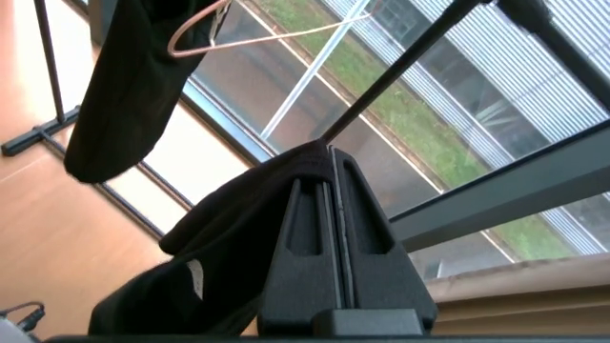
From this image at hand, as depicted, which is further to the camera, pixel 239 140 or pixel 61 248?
pixel 239 140

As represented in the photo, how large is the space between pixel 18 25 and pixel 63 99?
1.073ft

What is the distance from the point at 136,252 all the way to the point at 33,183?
0.374m

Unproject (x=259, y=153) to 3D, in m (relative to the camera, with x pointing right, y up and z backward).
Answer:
(-0.201, 0.078, -1.437)

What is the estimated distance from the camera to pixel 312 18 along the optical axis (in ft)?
3.337

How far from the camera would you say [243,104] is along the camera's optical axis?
1.420 metres

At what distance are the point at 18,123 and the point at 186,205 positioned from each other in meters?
0.585

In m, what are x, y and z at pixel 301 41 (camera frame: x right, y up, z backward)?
(-0.006, 0.456, -1.096)

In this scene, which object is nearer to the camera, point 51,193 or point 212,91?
point 51,193

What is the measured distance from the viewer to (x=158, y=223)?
1.099 metres

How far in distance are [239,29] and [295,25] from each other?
23.4 cm

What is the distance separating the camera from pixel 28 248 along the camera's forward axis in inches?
35.15

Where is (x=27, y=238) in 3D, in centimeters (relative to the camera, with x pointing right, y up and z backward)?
(-80.8, -20.0, -90.1)

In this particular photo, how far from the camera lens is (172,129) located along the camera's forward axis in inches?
50.42

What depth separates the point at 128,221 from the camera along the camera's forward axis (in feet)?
3.455

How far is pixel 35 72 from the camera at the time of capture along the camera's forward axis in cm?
107.8

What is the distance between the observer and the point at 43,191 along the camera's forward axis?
0.965m

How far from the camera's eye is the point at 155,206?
111.4 centimetres

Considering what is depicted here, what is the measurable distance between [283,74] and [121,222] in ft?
2.602

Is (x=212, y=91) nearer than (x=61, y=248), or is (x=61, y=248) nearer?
(x=61, y=248)

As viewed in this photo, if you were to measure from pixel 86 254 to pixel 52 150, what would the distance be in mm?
371
